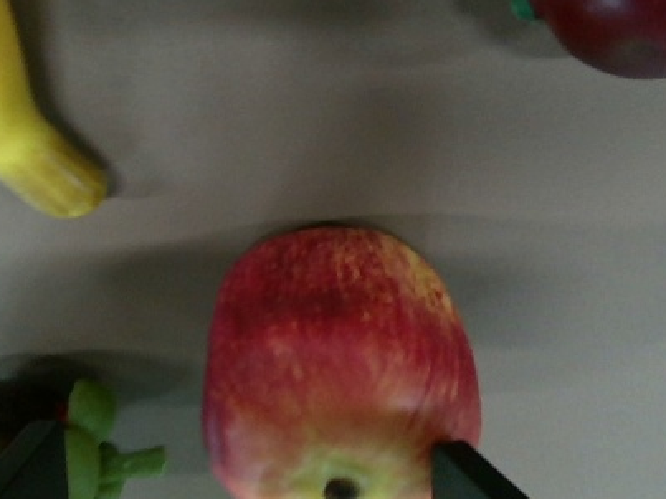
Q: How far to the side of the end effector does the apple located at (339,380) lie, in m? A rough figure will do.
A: 0.02 m right, approximately.
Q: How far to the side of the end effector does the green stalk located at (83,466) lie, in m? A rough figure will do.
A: 0.05 m left, approximately.
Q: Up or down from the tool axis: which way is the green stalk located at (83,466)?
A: It's down.
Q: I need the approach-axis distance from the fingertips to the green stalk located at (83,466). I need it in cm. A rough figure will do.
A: Around 2 cm to go.
